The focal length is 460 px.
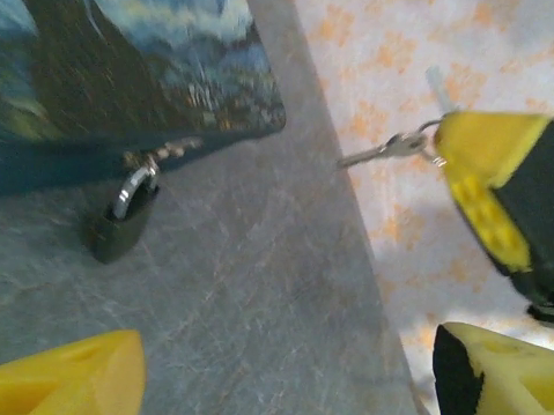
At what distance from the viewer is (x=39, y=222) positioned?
7.43 inches

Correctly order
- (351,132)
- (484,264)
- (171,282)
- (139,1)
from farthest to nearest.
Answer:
(351,132)
(484,264)
(171,282)
(139,1)

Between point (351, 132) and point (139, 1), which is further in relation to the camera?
point (351, 132)

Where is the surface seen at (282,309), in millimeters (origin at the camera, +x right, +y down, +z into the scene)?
(4, 73, 335)

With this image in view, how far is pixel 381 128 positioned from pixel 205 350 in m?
0.417

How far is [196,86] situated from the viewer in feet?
0.582

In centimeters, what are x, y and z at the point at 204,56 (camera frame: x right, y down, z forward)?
(-3.1, -6.4, 18.9)

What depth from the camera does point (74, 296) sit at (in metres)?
0.194

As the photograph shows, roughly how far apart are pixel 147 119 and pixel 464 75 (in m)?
0.489

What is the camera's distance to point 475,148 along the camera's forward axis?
0.172 meters

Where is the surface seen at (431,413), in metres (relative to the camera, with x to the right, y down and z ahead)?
(0.196, 0.259, 0.582)

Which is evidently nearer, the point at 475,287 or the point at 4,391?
the point at 4,391

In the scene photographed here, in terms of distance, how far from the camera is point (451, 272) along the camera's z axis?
0.558 metres

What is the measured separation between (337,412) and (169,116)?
0.292m

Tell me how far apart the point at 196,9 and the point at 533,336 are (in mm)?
521

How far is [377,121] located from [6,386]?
56.0cm

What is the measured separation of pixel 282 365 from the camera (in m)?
0.314

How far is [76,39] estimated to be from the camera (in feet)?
0.426

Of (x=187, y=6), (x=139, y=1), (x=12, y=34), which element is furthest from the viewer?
(x=187, y=6)

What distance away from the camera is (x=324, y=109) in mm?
597

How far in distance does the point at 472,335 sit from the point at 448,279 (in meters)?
0.513

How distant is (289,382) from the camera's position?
317mm

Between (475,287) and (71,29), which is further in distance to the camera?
(475,287)
